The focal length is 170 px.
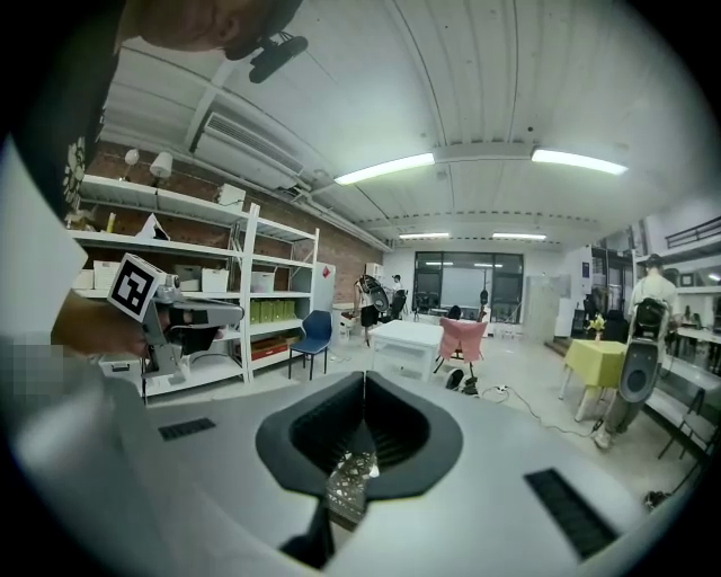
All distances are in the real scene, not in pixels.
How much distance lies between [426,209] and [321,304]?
9.157 ft

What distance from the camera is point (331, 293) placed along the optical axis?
2.85 meters

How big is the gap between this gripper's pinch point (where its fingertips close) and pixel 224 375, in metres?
2.11

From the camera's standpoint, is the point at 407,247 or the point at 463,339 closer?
the point at 463,339

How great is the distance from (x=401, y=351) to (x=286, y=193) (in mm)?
2829

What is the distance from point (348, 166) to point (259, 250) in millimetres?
1802

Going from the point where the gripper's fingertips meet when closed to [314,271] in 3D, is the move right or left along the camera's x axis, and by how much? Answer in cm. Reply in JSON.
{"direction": "left", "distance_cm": 71.8}

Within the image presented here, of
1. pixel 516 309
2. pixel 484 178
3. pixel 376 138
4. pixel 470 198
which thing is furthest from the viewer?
pixel 516 309

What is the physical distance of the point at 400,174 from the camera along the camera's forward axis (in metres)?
2.20

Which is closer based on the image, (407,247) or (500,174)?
(500,174)

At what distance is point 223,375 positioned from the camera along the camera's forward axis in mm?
1357

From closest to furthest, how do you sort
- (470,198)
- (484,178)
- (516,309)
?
(484,178) < (470,198) < (516,309)

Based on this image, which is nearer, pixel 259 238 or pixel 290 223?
pixel 259 238

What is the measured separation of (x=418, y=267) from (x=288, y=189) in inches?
169.85

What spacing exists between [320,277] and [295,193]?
57.95 inches

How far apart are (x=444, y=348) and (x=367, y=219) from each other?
3348mm

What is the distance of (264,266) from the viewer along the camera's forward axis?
237.8cm

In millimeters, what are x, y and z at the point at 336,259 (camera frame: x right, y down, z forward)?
(-664, -685, 3860)

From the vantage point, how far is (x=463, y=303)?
4773 mm

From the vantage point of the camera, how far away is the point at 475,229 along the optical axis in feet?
12.23

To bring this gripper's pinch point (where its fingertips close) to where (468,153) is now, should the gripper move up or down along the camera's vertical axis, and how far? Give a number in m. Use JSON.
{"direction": "up", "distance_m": 1.531}

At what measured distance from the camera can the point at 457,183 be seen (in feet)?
7.16

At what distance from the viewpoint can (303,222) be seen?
296.6 centimetres

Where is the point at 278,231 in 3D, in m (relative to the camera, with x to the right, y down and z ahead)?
(-1.182, -0.793, 2.120)

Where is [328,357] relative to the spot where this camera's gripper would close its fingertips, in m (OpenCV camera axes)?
(-0.586, 1.057, 2.504)

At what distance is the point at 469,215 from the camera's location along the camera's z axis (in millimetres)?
3055

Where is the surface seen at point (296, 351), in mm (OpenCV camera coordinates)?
(-786, 712, 1819)
